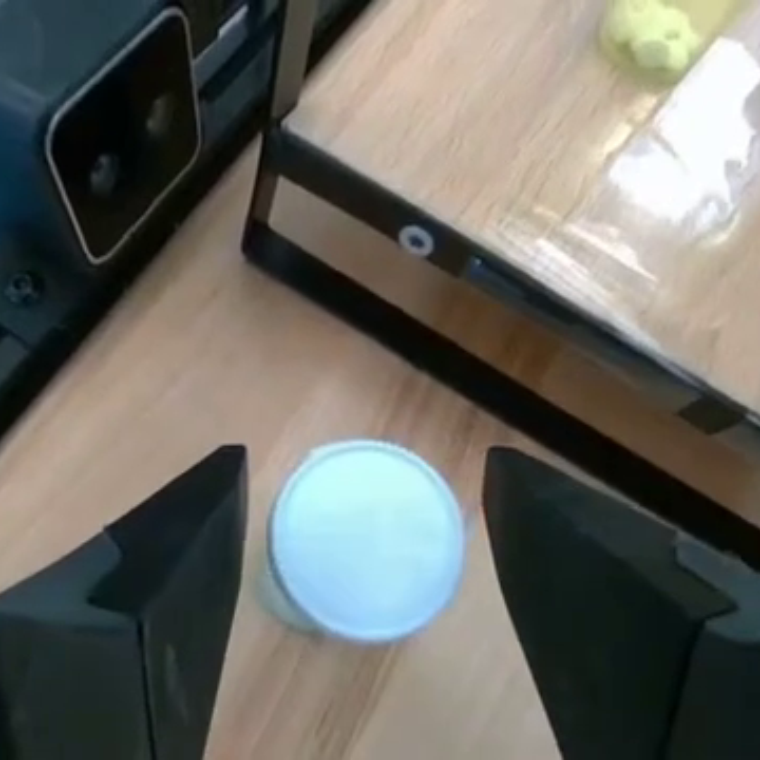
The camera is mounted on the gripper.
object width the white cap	2.6 cm
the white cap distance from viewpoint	8.9 cm
